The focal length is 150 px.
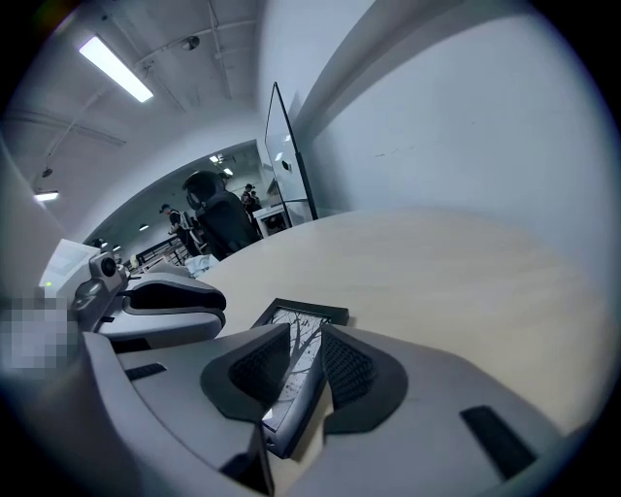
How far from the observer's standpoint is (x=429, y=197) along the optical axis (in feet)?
1.597

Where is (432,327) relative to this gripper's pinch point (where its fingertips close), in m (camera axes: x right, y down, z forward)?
(0.144, 0.035, 0.018)

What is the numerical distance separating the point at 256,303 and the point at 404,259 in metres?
0.303

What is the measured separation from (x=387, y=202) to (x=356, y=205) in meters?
0.319

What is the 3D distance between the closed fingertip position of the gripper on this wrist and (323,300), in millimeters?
132

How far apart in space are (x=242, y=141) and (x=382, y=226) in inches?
109.66

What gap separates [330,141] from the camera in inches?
37.62

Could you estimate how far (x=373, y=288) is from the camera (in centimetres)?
21.7

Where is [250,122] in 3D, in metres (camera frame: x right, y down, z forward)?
(-1.019, -2.163, 1.918)

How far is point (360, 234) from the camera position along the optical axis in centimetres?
43.9

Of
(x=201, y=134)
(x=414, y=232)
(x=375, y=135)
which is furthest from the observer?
(x=201, y=134)

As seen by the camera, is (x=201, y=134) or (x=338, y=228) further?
(x=201, y=134)

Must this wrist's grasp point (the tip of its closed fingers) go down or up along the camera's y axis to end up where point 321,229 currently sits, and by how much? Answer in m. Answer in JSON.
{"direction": "up", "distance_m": 0.138}

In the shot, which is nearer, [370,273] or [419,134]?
[370,273]

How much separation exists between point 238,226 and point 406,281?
745 millimetres

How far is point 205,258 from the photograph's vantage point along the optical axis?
1.104m

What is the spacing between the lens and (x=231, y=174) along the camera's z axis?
123.28 inches

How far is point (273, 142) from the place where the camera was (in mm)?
1329

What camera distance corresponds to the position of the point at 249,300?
287 mm

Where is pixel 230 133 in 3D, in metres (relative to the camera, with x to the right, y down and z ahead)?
(-1.356, -1.967, 1.896)

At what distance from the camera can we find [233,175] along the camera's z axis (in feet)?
10.340

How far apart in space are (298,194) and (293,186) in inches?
4.96

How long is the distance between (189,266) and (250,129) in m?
2.397

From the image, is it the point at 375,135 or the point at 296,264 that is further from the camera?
the point at 375,135

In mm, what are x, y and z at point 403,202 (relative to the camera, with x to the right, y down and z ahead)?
(460, -235, 636)

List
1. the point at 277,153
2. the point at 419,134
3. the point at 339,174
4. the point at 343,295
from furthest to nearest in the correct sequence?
the point at 277,153 → the point at 339,174 → the point at 419,134 → the point at 343,295

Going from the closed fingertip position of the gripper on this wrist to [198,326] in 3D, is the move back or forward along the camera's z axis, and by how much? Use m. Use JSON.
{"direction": "back", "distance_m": 0.025}
